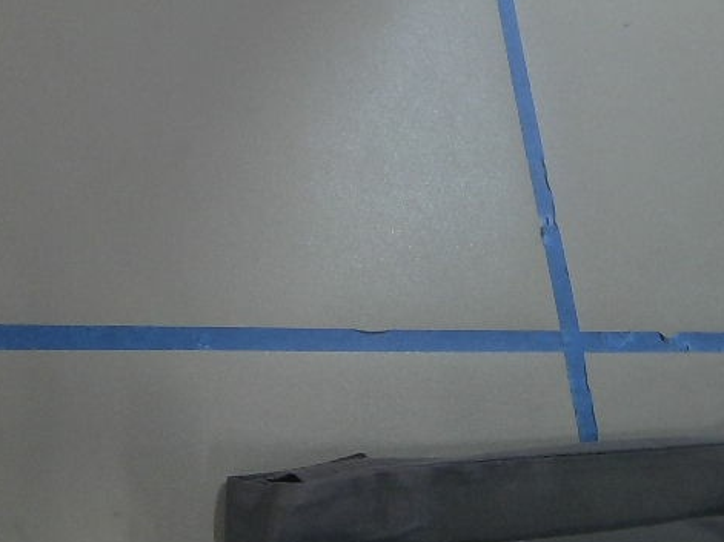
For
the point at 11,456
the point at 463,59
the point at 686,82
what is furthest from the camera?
the point at 686,82

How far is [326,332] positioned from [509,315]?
8.6cm

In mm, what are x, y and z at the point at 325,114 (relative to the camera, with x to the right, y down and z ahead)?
(-18, -74, 343)

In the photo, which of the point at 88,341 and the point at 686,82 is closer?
the point at 88,341

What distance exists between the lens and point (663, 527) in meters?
0.296

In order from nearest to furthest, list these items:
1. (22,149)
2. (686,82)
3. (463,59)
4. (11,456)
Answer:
1. (11,456)
2. (22,149)
3. (463,59)
4. (686,82)

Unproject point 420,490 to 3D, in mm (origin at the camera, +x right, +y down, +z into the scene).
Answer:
(23, 86, 278)

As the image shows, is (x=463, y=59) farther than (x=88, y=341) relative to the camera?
Yes

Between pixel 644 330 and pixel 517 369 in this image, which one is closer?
pixel 517 369

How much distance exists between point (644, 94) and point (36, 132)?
0.313 meters

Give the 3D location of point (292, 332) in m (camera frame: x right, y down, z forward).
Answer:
(-0.029, 0.026, 0.298)

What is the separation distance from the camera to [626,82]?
0.405 meters

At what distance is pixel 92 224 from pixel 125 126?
50 mm

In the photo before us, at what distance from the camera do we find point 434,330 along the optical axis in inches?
12.45

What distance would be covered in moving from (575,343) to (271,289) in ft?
0.466

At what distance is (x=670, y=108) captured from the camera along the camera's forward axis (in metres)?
0.406

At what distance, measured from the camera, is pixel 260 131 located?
330 millimetres

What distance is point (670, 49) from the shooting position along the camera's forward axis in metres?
0.423

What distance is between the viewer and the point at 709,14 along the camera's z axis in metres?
0.443

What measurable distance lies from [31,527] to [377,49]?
0.878 feet

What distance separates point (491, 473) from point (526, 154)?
16.2 centimetres

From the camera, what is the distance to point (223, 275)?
0.981 ft

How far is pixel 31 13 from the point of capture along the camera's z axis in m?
0.322
